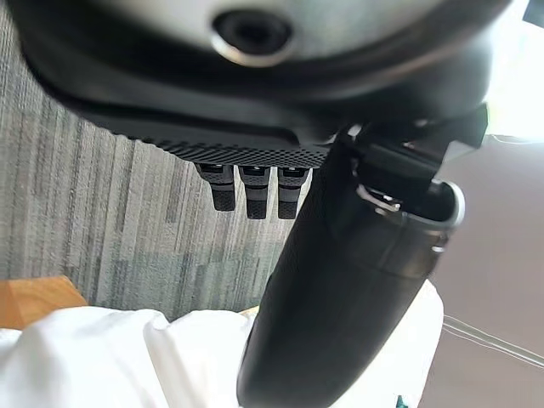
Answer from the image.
(1) distance camera the spot at (231, 378)
In mm, please.
Solution: Close to 302mm.
(2) From the camera's point of view, which is nearer: the spot at (384, 179) or the spot at (187, 280)?
Solution: That's the spot at (384, 179).
(3) Say the depth of the spot at (182, 321). In mm, please.
Solution: The camera is 338mm from the spot at (182, 321).
(4) Straight-line distance, the spot at (384, 179) to the spot at (231, 378)? In mm, please.
Solution: I'd say 325mm.
(5) Is the spot at (346, 388) more than 40mm from where the picture was taken?
Solution: Yes.
